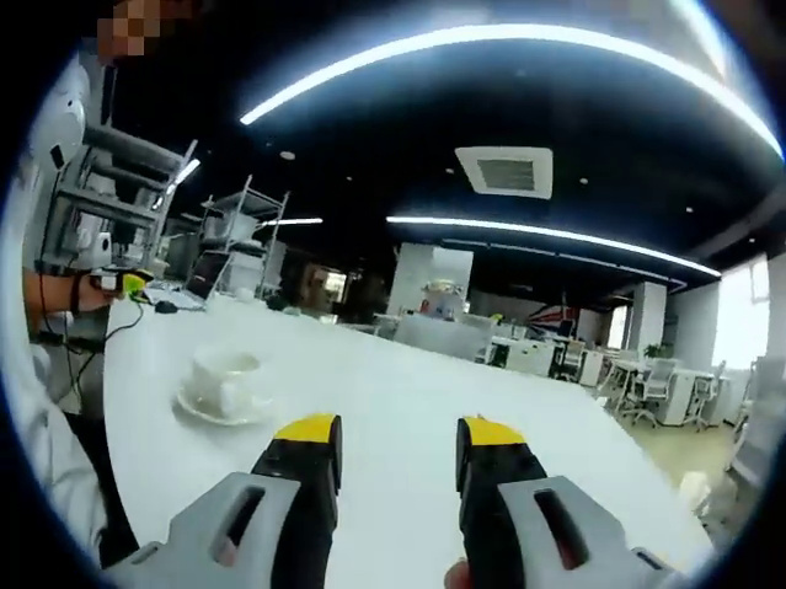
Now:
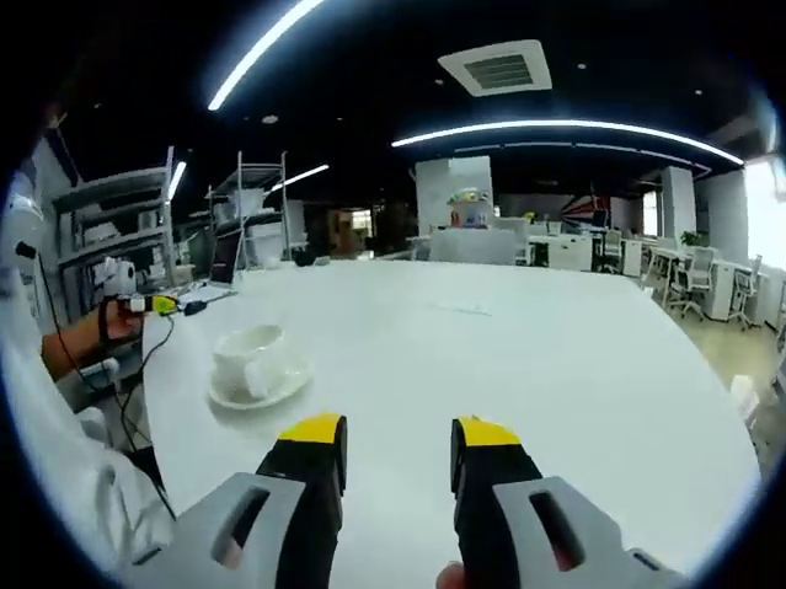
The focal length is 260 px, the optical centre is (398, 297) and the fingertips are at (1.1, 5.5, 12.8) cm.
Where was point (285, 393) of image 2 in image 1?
[248, 418]
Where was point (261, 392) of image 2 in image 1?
[229, 411]
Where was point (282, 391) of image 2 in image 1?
[246, 416]
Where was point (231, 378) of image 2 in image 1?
[201, 389]
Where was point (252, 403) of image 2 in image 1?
[216, 418]
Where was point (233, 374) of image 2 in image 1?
[205, 387]
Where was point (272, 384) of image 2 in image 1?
[239, 406]
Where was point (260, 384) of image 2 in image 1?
[230, 403]
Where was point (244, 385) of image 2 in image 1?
[214, 400]
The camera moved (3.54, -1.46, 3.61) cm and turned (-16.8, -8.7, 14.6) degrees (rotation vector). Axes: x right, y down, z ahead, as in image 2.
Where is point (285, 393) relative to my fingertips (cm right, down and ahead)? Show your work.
Match in image 1: (248, 418)
Lens distortion: too large to triangulate
Estimated depth ≈ 27.1 cm
Right of the camera ≈ -13.4 cm
Down from the camera ≈ 11.3 cm
From the fingertips = (right, down, depth) - fingertips = (-13.4, 11.3, 27.1) - (1.1, 5.5, 12.8) = (-14.5, 5.8, 14.3) cm
Between the fingers? no
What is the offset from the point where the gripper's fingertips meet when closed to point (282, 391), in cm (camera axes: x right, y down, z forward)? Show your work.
Match in image 1: (246, 416)
Lens distortion: too large to triangulate
Estimated depth ≈ 28.4 cm
Right of the camera ≈ -14.4 cm
Down from the camera ≈ 11.7 cm
From the fingertips = (right, down, depth) - fingertips = (-14.4, 11.7, 28.4) - (1.1, 5.5, 12.8) = (-15.5, 6.2, 15.6) cm
Between the fingers? no
